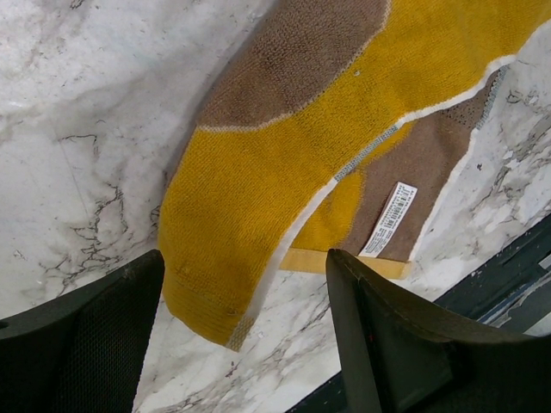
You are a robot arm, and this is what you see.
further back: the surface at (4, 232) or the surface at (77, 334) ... surface at (4, 232)
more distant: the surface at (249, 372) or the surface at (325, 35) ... surface at (249, 372)
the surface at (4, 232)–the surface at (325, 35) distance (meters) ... 0.174
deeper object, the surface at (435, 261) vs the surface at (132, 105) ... surface at (435, 261)
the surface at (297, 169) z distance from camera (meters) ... 0.190
